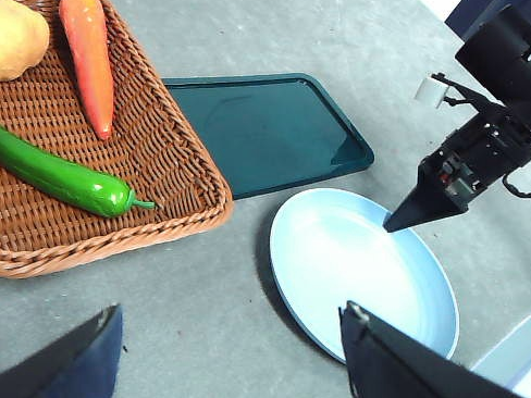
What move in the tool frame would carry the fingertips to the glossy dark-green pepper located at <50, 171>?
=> Left by 13.3 cm, down by 2.2 cm and forward by 23.5 cm.
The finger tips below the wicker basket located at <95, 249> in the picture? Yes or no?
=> Yes.
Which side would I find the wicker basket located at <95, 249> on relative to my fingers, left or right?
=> Left.
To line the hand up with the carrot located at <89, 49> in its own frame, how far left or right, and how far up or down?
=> Left by 12.5 cm and up by 5.9 cm.
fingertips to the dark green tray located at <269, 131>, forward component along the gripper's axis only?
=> 44.6 cm.
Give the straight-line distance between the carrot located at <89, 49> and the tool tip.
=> 37.0 cm.
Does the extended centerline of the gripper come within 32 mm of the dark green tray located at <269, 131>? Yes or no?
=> No.
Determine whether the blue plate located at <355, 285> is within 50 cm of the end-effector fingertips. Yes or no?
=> Yes.
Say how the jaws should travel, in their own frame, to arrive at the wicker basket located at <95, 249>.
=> Left by 8.7 cm, down by 5.5 cm and forward by 17.1 cm.
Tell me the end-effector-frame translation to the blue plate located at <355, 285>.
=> Right by 11.7 cm, down by 15.3 cm and forward by 30.6 cm.
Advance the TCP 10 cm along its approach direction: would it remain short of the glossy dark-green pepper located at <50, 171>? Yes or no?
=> Yes.
